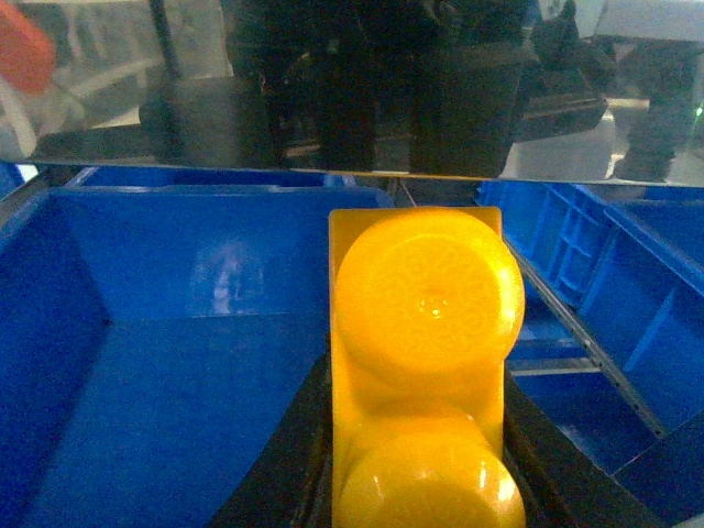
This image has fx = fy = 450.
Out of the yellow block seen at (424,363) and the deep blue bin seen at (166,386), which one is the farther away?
the deep blue bin
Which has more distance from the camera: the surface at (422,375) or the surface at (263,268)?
the surface at (263,268)
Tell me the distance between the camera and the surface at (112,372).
477 millimeters
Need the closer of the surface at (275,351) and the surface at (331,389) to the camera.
the surface at (331,389)
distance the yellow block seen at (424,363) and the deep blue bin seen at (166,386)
468 millimeters
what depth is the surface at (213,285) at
526 millimeters
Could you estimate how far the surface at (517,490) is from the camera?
68 millimeters
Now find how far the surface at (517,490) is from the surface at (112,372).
507 millimeters
